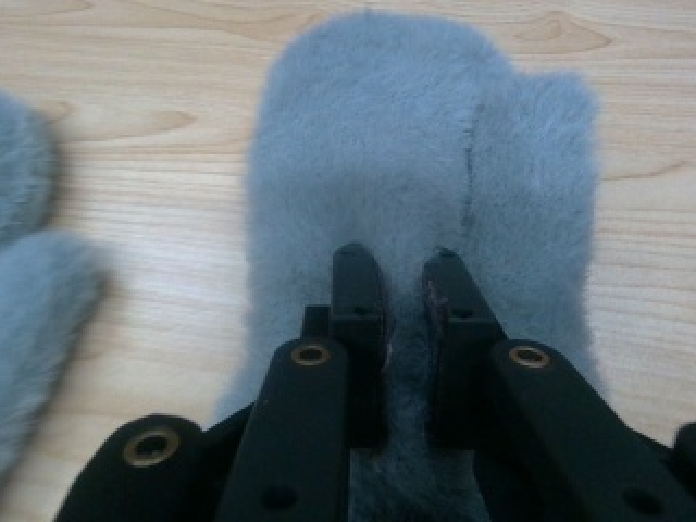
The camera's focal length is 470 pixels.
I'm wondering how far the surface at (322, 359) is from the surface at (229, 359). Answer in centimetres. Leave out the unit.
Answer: 7.8
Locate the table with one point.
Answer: (690, 216)
